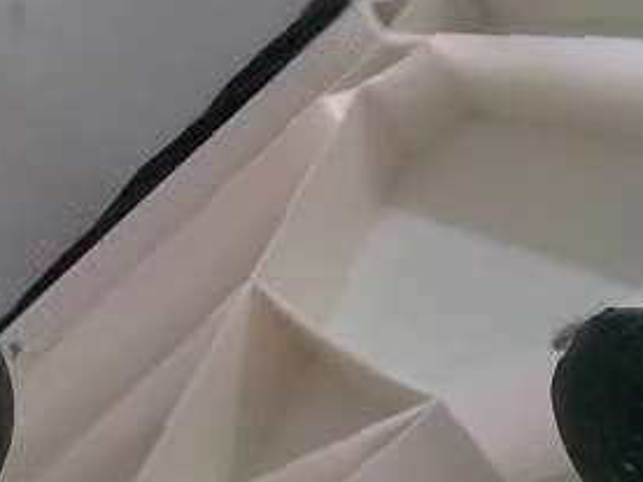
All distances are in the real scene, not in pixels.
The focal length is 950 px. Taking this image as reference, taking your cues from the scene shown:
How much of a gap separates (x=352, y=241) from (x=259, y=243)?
3.4 centimetres

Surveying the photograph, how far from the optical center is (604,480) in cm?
9.6

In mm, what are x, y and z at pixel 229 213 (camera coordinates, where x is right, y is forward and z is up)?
(-33, 334, 10)

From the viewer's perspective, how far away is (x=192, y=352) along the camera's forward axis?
0.922 ft

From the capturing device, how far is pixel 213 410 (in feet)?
0.808

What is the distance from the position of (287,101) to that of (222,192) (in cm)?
5.3

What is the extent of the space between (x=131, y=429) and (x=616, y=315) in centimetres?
19.6

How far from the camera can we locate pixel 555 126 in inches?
11.55

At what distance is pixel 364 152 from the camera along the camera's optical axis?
32.6 centimetres

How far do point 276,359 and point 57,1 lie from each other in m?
0.303

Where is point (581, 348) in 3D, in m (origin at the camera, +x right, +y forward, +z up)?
(0.027, 0.101, -0.011)

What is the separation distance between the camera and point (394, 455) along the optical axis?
190 millimetres

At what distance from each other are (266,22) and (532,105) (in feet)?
0.895

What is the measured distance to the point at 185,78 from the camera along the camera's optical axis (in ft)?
1.715

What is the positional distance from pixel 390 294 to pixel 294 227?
43 mm

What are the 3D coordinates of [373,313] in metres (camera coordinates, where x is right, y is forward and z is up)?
(0.015, 0.276, -0.021)

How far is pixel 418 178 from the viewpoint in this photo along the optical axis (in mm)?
316

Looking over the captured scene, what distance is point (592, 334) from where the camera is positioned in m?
0.100
